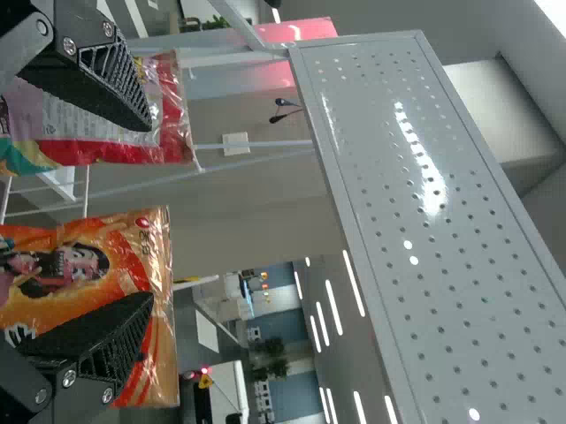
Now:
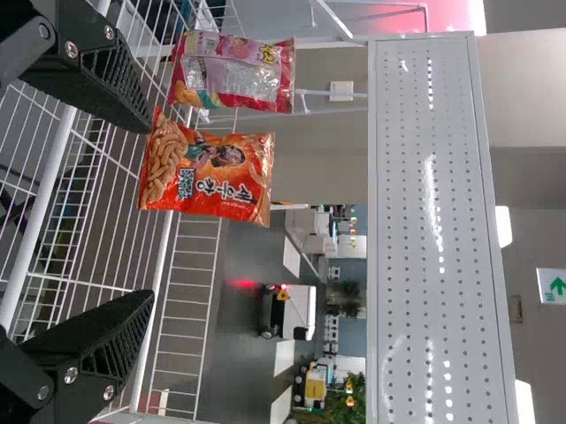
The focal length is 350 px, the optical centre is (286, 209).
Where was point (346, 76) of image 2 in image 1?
[238, 128]
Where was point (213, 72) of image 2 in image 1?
[21, 102]
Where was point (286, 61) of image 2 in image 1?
[167, 80]
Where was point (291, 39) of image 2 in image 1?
[171, 52]
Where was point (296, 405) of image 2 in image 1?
out of view
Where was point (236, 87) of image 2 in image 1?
[75, 126]
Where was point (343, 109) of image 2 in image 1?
[243, 162]
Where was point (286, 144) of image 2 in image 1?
[182, 211]
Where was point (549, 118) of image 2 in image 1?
hidden
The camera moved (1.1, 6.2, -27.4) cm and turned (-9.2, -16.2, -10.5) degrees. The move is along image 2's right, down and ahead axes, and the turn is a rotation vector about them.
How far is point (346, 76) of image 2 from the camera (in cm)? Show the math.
Same point in image 1: (238, 128)
Lens distortion: small
Without the rotation = (238, 128) rotated by (9.2, 16.2, 10.5) degrees = (359, 66)
Shift in x = 359 − 346 = 13 px
Pixels from centre = 359 − 286 = 73 px
Depth = (focal length × move right − pixels from centre × move ahead) / shift = (350 × 1.1 − 73 × (-27.4)) / 13 = (385 − (-2000.2)) / 13 = 2385.2 / 13 = 183.5 cm
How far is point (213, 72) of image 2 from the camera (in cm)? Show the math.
Same point in image 1: (21, 102)
Lens distortion: small
Without the rotation = (21, 102) rotated by (9.2, 16.2, 10.5) degrees = (165, 23)
Shift in y = 23 − 72 = -49 px
Pixels from centre = 23 − 209 = -186 px
Depth = (focal length × move down − pixels from centre × move ahead) / shift = (350 × 6.2 − (-186) × (-27.4)) / (-49) = (2170 − 5096.4) / (-49) = -2926.4 / (-49) = 59.7 cm
